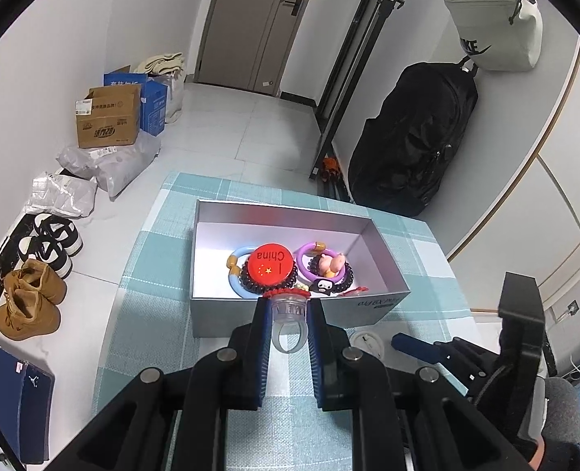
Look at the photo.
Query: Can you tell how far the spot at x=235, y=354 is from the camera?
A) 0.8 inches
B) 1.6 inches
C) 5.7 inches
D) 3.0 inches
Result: D
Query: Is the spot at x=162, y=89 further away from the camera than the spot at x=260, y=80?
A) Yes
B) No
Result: B
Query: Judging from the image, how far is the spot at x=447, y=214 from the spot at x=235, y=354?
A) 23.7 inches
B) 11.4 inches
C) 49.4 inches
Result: A
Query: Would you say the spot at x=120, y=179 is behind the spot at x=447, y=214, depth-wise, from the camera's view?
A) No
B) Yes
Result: B
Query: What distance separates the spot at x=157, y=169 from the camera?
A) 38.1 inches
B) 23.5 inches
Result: A
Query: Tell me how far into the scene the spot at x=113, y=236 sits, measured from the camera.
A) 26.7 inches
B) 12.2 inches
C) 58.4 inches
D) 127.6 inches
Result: A
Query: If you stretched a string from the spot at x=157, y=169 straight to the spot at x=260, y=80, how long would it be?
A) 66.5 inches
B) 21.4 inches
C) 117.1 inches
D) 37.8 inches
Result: A
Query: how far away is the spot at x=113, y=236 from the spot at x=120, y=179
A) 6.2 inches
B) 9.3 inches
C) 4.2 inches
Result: B
